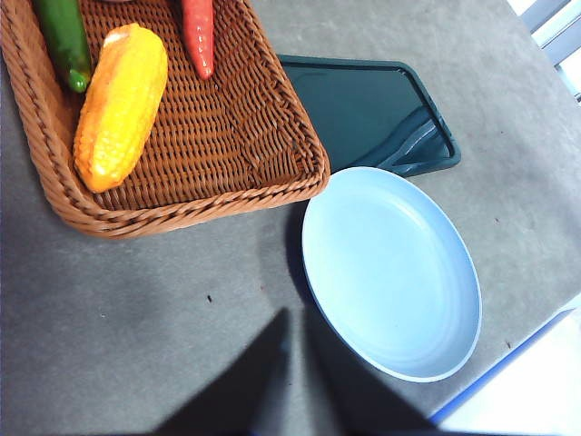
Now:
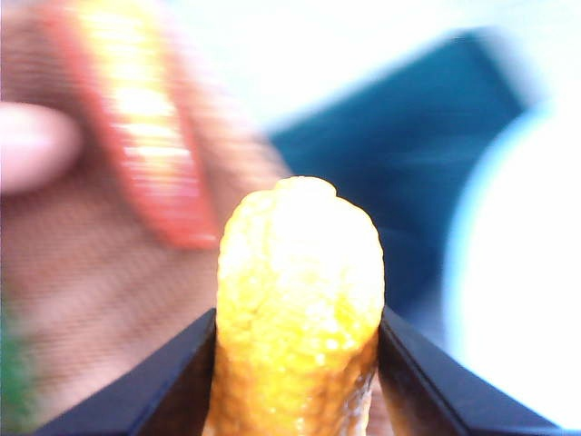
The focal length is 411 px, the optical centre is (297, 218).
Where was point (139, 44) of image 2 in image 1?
out of view
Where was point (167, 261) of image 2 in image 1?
[184, 83]
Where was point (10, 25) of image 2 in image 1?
out of view
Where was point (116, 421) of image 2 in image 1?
on the gripper
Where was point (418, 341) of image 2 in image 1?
on the gripper
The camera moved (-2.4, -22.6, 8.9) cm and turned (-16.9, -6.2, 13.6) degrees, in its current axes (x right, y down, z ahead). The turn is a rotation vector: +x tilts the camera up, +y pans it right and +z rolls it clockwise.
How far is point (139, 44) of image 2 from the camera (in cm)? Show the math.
Match in image 1: out of view, so can't triangulate
Estimated depth ≈ 21.4 cm
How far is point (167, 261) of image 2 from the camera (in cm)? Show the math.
Match in image 1: (184, 83)
Lens distortion: small
With the camera's turn undone = (184, 83) rotated by (16.9, 6.2, -13.6) degrees = (171, -31)
Parallax in y = -31 - 261 = -292 px
Pixels from centre = -31 - 218 = -249 px
Depth = (focal length × move down - pixels from centre × move ahead) / parallax = (411 × (-22.6) - (-249) × 8.9) / (-292) = (-9288.6 - (-2216.1)) / (-292) = -7072.5 / (-292) = 24.2 cm
